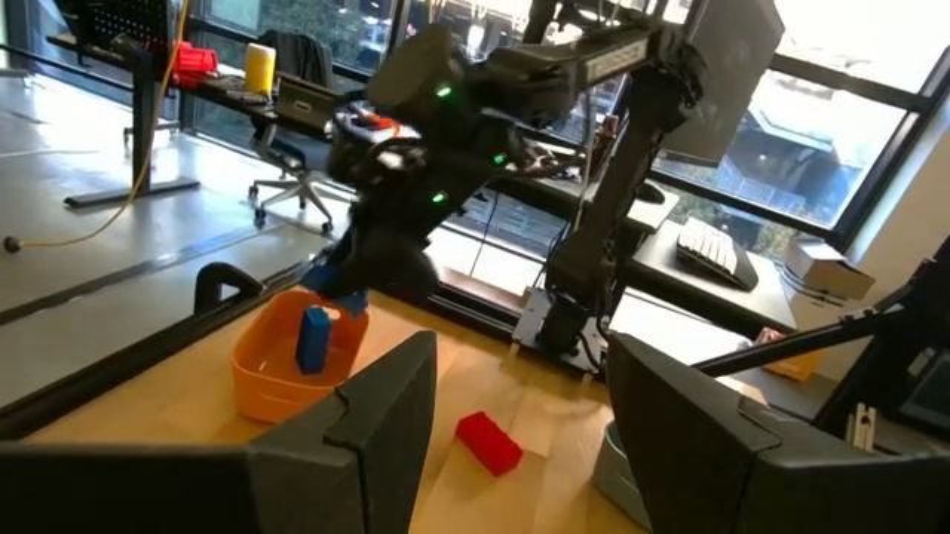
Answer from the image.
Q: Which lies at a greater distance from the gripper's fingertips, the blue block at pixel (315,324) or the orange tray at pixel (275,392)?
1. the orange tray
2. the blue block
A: 2. the blue block
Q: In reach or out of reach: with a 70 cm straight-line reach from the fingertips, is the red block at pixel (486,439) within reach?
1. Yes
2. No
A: 1. Yes
